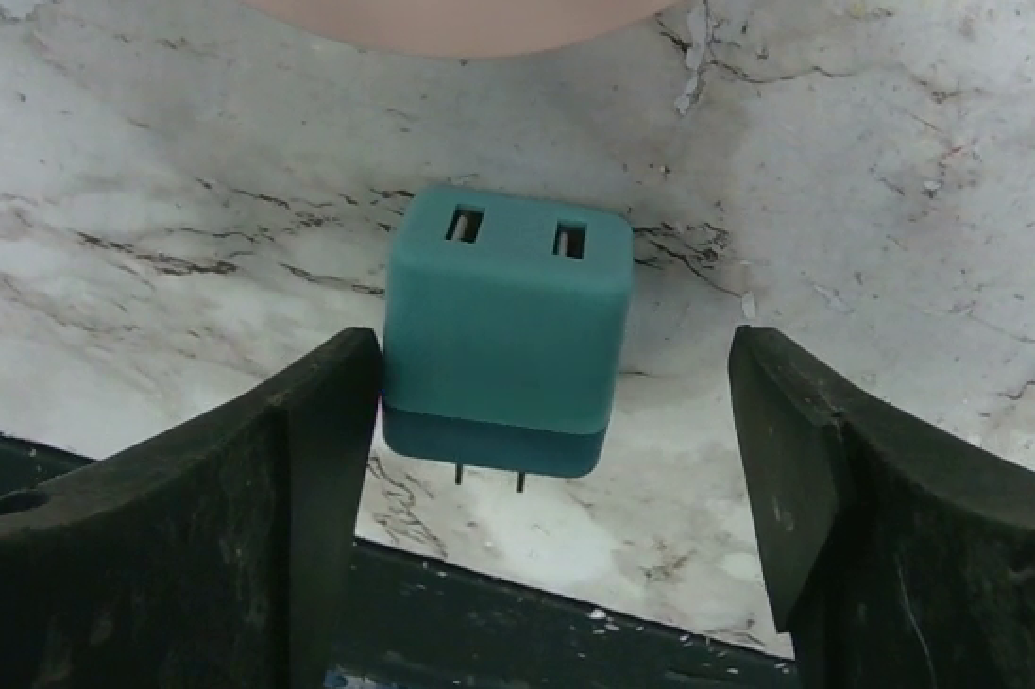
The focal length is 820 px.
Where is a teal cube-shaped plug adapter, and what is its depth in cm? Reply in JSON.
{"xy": [509, 295], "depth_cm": 13.0}
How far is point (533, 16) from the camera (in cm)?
10.5
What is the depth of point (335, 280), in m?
0.162
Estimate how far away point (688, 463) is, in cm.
18.6
